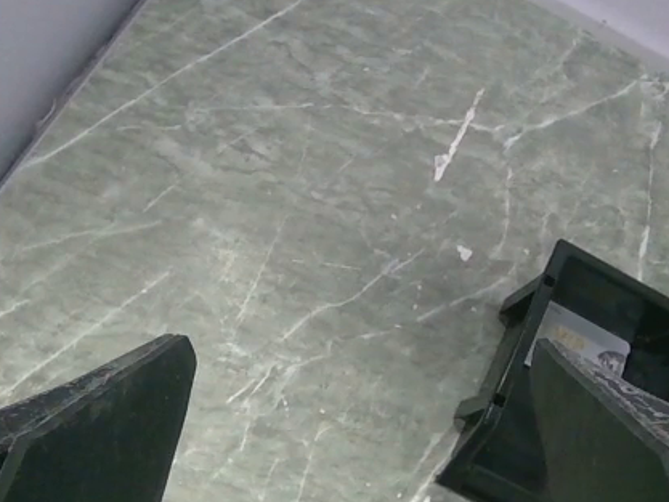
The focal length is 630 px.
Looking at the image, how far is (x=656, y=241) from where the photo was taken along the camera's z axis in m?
0.52

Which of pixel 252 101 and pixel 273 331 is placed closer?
pixel 273 331

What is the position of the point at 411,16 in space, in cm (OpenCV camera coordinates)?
(7.0, -21.0, 57.0)

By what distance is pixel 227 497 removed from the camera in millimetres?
413

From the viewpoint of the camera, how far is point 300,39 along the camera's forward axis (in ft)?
1.79

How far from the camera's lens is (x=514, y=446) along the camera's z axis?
44.4 cm

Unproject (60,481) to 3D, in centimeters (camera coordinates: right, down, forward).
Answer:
(-4.0, 3.4, 9.3)

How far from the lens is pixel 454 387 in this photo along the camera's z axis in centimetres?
45.7

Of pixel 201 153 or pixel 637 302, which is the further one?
pixel 201 153

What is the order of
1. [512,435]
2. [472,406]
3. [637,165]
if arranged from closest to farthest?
[472,406] < [512,435] < [637,165]

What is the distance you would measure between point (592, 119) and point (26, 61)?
46.1 cm

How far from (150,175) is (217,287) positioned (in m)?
0.10

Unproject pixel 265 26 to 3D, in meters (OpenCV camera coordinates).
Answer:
(-0.058, -0.190, 0.546)

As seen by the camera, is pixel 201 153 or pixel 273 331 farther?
pixel 201 153

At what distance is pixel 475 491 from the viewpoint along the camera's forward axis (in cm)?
40.1

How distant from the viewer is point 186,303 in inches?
17.94

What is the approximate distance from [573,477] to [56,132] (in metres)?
0.47

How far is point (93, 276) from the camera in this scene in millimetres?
454

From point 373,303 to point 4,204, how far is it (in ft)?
0.90

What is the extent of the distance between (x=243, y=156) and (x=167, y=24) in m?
0.13

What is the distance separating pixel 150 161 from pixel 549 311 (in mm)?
328

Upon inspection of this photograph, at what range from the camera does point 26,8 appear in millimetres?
443

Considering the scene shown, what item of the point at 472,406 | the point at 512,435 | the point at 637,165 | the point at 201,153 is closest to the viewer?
the point at 472,406
